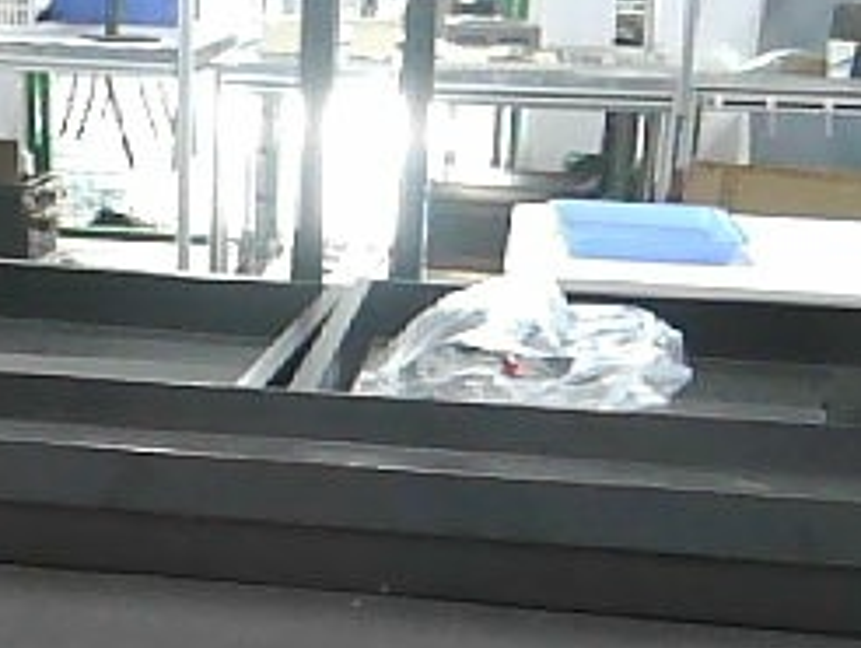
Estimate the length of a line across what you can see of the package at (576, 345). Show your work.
Physical size ≈ 27.3 cm
Opposite edges: (400, 334), (680, 353)
Size in pixels = √((680 - 400)² + (353 - 334)²) = 281 px
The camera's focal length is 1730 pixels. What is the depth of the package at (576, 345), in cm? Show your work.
Depth = focal length · physical size / size in pixels = 1730 · 27.3 / 281 = 168.1 cm
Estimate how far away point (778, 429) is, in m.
1.181
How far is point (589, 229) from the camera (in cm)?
232.1
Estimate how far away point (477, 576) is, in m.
0.978
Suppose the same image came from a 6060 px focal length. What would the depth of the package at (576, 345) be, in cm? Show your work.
Depth = focal length · physical size / size in pixels = 6060 · 27.3 / 281 = 588.7 cm
